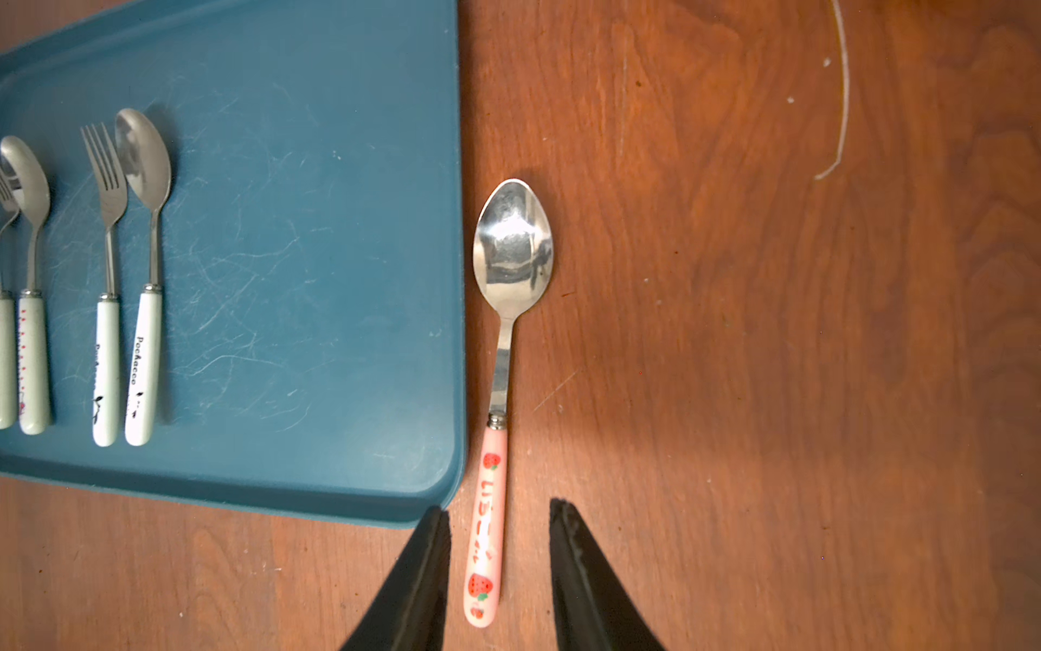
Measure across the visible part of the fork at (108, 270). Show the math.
Actual span ~ 17.9 cm
Edge pixels: (102, 124), (115, 439)
Apparent span = sqrt((115 - 102)**2 + (439 - 124)**2) = 315 px
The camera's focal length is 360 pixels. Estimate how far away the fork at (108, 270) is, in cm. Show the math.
Depth = focal length * actual span / apparent span = 360 * 17.9 / 315 = 20.5 cm
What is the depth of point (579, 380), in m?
0.152
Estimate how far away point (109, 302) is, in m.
0.215
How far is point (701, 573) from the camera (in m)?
0.139
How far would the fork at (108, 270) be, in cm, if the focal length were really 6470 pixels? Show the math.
Depth = focal length * actual span / apparent span = 6470 * 17.9 / 315 = 367.7 cm
